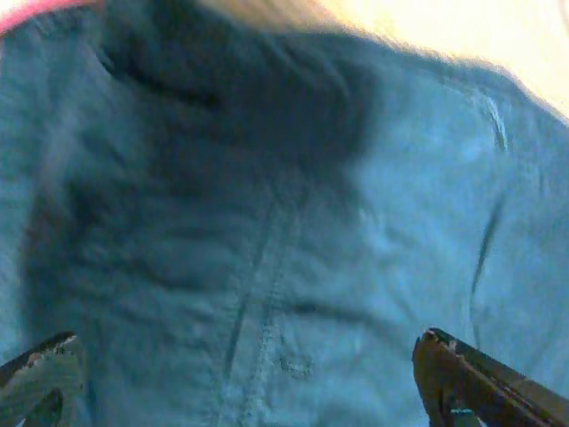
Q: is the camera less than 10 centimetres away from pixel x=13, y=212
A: No.
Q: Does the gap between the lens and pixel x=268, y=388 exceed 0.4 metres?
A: No.
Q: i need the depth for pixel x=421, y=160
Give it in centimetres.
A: 25.4 centimetres.
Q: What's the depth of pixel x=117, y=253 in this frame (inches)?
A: 6.6 inches.
